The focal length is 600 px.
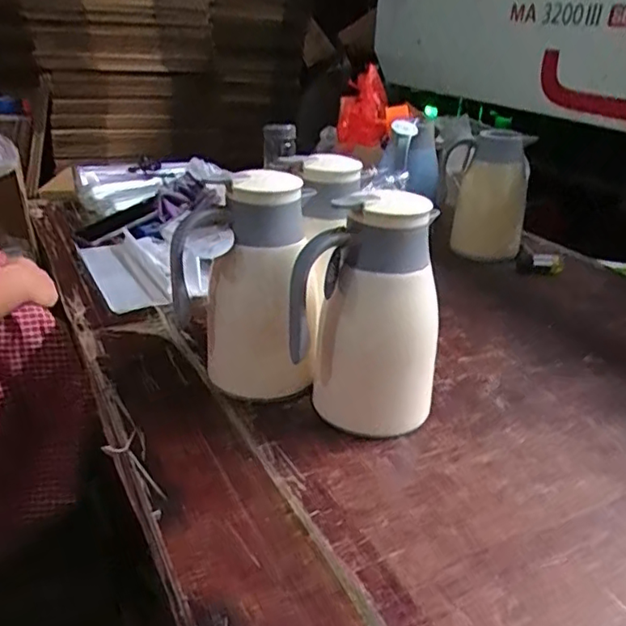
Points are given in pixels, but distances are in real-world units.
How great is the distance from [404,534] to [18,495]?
58.6 cm

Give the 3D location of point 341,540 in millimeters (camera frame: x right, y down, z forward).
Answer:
(25, 199, 523)

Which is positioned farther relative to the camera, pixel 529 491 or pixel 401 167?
pixel 401 167

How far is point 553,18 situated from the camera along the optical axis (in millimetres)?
2043

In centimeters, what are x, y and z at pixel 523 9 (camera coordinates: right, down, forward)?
(76.7, -110.5, 217.9)

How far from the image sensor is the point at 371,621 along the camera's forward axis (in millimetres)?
459

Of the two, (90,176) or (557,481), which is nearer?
(557,481)

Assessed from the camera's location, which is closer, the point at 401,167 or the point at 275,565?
the point at 275,565

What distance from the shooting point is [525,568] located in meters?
0.510

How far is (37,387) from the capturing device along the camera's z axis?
913 mm

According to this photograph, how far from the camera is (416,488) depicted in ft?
1.939

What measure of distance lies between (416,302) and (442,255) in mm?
492

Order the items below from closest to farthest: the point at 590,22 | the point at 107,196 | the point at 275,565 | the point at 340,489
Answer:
the point at 275,565 → the point at 340,489 → the point at 107,196 → the point at 590,22

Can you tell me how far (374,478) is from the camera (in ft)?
1.971

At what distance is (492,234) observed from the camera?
112.8 centimetres

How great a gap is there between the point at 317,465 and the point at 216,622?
0.193 metres

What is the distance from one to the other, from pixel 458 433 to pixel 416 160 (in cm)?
69.4

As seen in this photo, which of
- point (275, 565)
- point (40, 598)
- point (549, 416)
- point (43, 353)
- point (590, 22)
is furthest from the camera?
point (590, 22)

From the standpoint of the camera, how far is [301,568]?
0.493 m

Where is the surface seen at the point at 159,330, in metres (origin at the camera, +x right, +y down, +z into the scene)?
(-0.216, 0.025, 0.846)

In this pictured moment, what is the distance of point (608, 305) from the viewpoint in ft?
3.291

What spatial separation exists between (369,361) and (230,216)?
0.220m

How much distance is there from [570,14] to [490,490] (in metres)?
1.956
